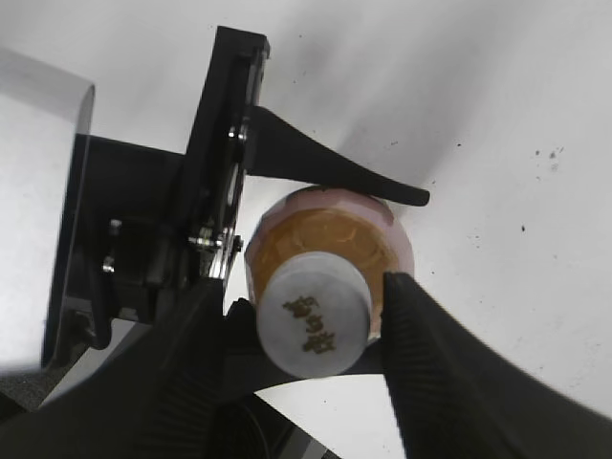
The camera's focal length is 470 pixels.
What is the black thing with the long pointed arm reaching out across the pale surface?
It is part of the robot's or hand-held gripper.
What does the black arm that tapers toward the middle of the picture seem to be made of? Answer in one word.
Plastic
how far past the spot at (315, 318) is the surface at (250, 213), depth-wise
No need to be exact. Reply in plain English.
232 mm behind.
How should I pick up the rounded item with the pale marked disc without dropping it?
Hold it gently but securely around its curved sides, and lift it slowly.
